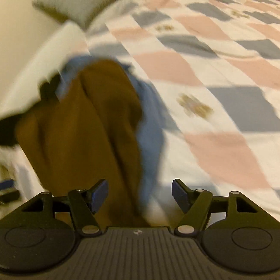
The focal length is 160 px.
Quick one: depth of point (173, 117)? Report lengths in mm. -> 357 mm
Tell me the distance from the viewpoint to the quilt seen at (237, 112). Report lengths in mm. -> 304 mm
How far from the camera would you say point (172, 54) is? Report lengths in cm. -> 40.7 cm
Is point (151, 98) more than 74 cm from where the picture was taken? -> No
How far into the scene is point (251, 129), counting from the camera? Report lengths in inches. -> 11.0 in
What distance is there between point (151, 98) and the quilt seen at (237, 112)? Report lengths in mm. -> 192 mm
